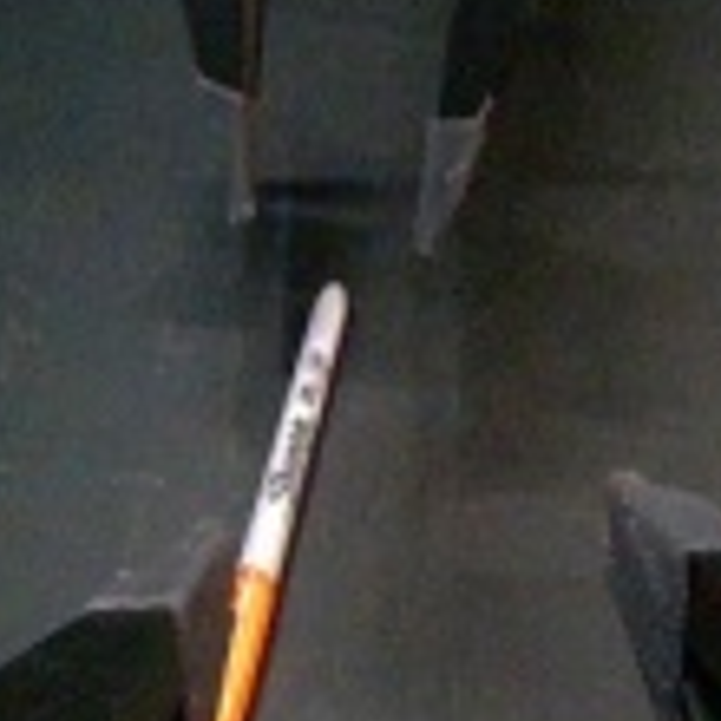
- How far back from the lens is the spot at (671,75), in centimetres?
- It's roughly 39.5 cm from the lens.
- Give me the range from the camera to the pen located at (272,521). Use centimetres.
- I'd estimate 30.2 cm.
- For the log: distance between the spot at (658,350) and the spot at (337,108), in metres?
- Looks like 0.137 m.
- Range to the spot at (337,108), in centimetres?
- Roughly 38.8 cm.
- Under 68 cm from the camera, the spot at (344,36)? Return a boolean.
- true
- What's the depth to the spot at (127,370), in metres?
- Estimated at 0.335 m.
